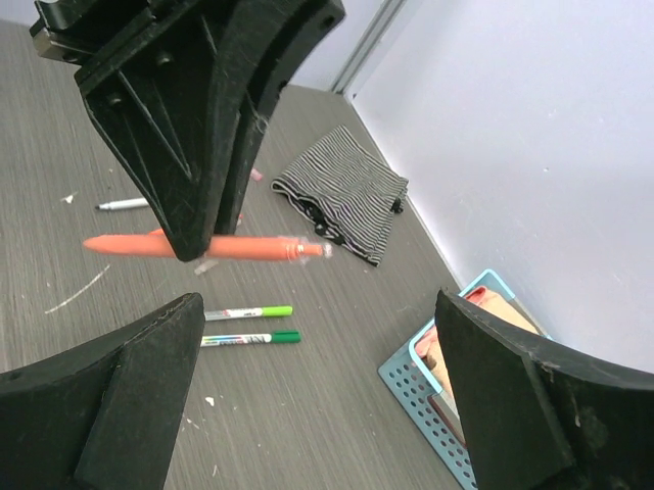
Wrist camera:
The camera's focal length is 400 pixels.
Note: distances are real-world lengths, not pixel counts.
Distance (pixel 67,147, pixel 510,191):
67.6 cm.
depth to pixel 424,463:
49.5 cm.
more distant: pixel 67,147 or pixel 331,160:
Pixel 331,160.
pixel 424,463 ↔ pixel 68,23 distance:
54.1 cm.
estimated depth of pixel 527,235:
68.2 cm.
front-most of pixel 239,97, pixel 510,191:
Pixel 239,97.
